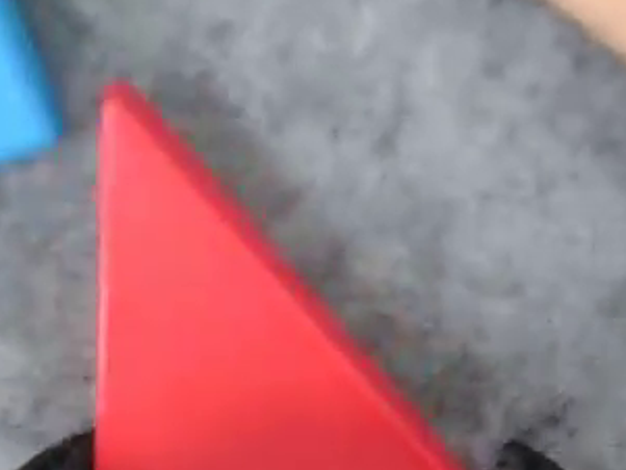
| range to point (80, 1) (centimeters) | 10.1 |
| point (188, 19) distance from lens (centimeters) | 10.2 |
| point (593, 375) camera depth (centimeters) | 12.0 |
| Euclidean point (188, 19)–point (572, 398) (centimeters) | 6.7 |
| camera range to point (572, 398) (centimeters) | 12.2 |
| 3D dist point (80, 1) to point (389, 109) (centimeters) | 3.5 |
